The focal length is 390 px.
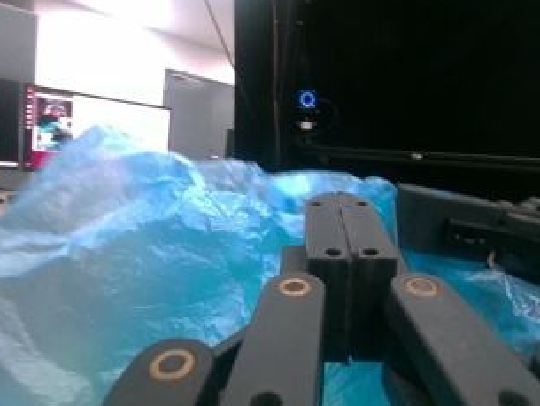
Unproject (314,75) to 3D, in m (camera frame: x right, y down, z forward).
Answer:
(0.184, -0.523, 1.570)

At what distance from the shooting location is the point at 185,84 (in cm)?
470.4

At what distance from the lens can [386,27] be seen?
1.338m

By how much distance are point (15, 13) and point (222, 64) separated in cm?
254.4

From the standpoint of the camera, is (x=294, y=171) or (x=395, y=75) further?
(x=294, y=171)

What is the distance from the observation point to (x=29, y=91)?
158.7 centimetres

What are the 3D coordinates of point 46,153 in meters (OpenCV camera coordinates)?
(-0.920, -0.205, 1.651)

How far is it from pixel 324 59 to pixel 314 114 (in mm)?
219

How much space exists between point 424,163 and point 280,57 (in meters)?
0.700

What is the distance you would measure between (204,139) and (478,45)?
163.78 inches

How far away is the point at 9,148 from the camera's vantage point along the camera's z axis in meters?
1.578

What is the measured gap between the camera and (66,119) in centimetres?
167.0

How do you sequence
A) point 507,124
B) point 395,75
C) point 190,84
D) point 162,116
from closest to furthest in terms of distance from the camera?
point 507,124 → point 395,75 → point 162,116 → point 190,84

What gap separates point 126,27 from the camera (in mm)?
3499

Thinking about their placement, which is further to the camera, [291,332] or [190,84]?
[190,84]

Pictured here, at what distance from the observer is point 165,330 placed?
11.6cm

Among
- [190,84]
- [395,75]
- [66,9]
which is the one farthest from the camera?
[190,84]

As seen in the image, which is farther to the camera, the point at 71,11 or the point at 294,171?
the point at 71,11

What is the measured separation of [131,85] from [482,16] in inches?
124.24

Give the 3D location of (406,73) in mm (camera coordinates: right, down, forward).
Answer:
(474, -449, 1303)

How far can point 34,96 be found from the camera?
5.245 feet

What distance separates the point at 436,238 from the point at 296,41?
1517 mm

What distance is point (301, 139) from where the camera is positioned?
1588mm
